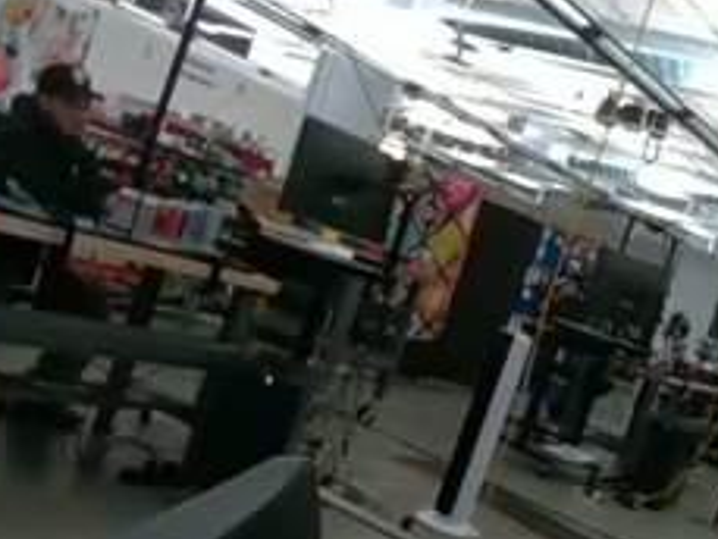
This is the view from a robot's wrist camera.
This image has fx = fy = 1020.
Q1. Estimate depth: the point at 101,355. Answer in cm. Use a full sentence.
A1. The point at 101,355 is at a depth of 378.0 centimetres.

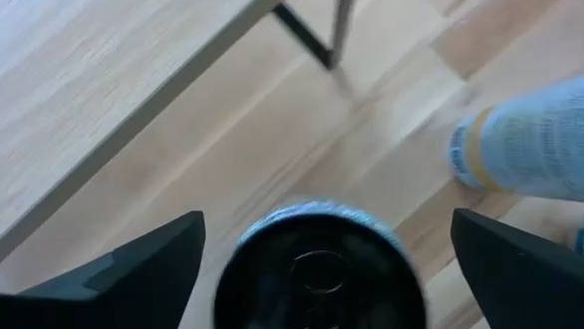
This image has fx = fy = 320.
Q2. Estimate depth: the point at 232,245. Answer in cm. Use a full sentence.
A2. The point at 232,245 is at a depth of 23.9 centimetres.

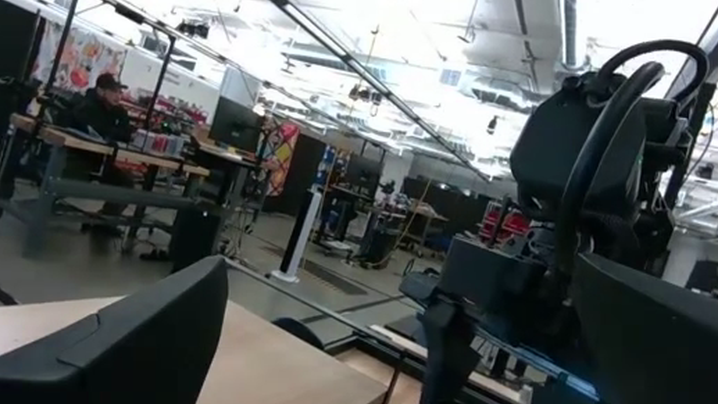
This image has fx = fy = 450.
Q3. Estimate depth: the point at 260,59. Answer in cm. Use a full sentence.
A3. The point at 260,59 is at a depth of 541.3 centimetres.

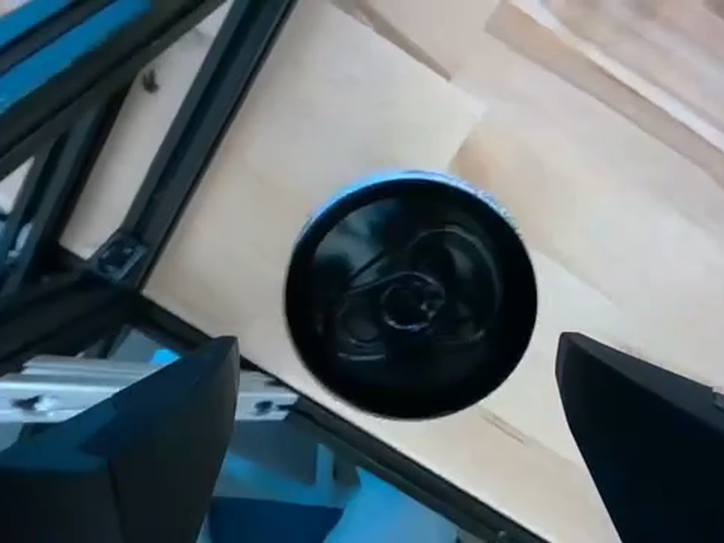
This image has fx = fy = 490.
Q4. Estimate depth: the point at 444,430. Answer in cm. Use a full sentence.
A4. The point at 444,430 is at a depth of 28.6 centimetres.

